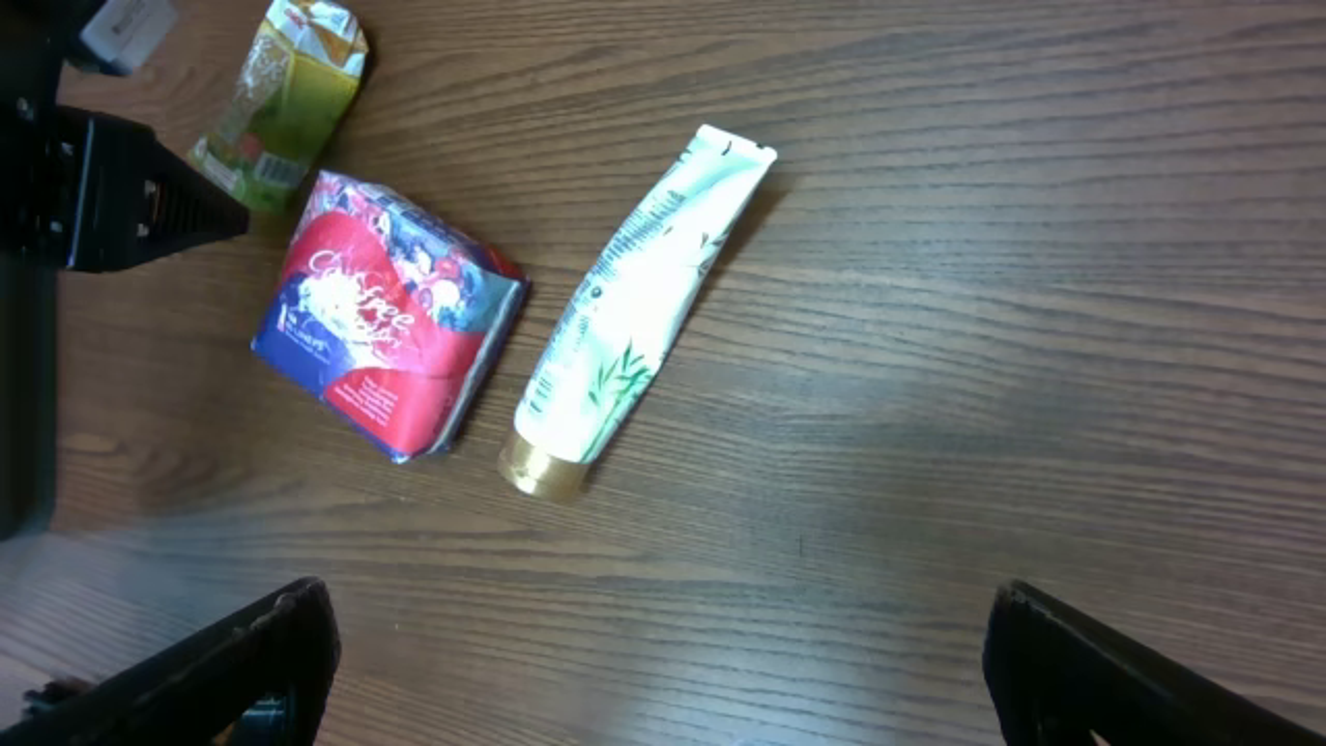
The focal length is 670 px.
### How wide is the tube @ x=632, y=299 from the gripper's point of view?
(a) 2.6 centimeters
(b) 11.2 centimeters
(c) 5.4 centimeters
c

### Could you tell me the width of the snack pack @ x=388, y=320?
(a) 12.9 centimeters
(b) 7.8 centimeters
a

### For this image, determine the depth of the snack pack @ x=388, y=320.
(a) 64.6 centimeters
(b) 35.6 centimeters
b

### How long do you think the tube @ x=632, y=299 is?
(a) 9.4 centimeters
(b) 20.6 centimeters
b

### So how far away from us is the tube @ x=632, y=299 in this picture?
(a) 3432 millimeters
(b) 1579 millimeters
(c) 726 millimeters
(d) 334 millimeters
d

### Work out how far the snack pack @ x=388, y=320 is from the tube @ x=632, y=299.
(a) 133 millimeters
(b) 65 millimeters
a

